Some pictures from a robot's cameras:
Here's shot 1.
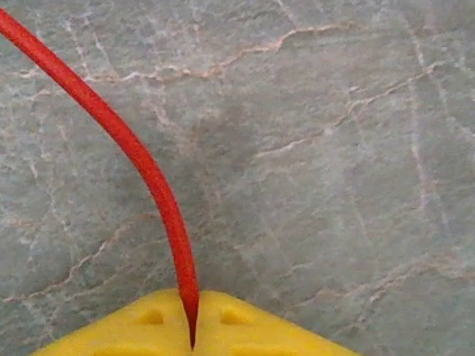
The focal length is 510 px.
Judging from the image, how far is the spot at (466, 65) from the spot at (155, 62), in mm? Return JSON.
{"answer_mm": 63}
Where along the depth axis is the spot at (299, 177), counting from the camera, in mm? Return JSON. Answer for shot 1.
{"answer_mm": 102}
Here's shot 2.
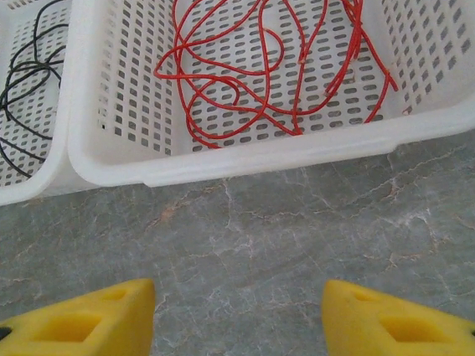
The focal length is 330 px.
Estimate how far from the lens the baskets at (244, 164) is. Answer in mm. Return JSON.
{"answer_mm": 180}
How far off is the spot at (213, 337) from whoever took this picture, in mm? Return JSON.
{"answer_mm": 263}
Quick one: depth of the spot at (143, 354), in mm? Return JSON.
{"answer_mm": 84}
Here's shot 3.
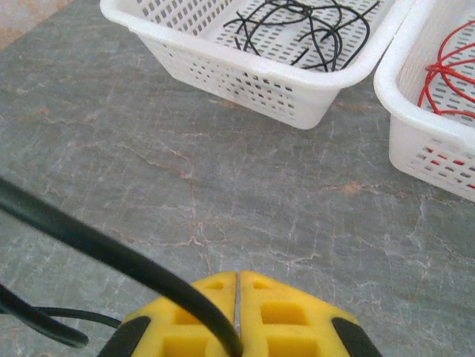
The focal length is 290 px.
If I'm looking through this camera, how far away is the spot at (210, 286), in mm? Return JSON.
{"answer_mm": 79}
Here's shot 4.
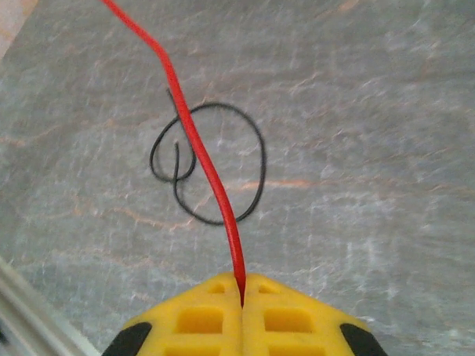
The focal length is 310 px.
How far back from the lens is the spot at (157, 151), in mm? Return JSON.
{"answer_mm": 302}
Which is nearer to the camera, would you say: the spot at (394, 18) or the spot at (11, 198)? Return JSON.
{"answer": "spot at (394, 18)"}
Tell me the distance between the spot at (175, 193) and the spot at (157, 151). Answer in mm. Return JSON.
{"answer_mm": 56}
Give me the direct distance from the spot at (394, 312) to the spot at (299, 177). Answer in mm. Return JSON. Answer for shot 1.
{"answer_mm": 32}
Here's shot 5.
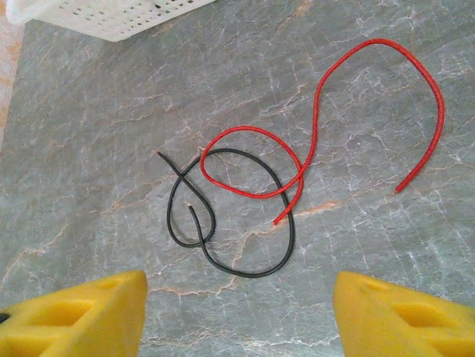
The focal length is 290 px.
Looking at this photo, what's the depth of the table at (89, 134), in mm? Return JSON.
{"answer_mm": 371}
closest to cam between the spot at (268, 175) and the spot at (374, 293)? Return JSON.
{"answer": "spot at (374, 293)"}
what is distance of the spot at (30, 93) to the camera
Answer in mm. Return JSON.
{"answer_mm": 479}
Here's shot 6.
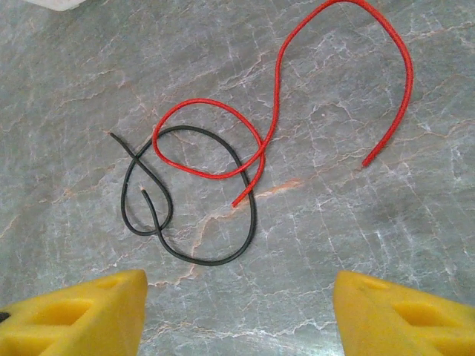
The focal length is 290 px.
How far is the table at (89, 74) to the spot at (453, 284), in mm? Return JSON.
{"answer_mm": 344}
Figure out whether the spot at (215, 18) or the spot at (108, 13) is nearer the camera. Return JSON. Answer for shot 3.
{"answer": "spot at (108, 13)"}
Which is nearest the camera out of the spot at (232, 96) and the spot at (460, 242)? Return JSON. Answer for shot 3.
{"answer": "spot at (460, 242)"}
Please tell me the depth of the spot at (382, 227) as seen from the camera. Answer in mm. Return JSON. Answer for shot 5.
{"answer_mm": 185}
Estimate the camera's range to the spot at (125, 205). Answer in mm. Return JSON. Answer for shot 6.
{"answer_mm": 251}
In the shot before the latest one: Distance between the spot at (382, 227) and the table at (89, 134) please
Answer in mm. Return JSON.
{"answer_mm": 351}
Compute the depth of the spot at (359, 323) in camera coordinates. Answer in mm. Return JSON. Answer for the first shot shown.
{"answer_mm": 103}
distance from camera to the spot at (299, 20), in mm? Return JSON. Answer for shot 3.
{"answer_mm": 382}
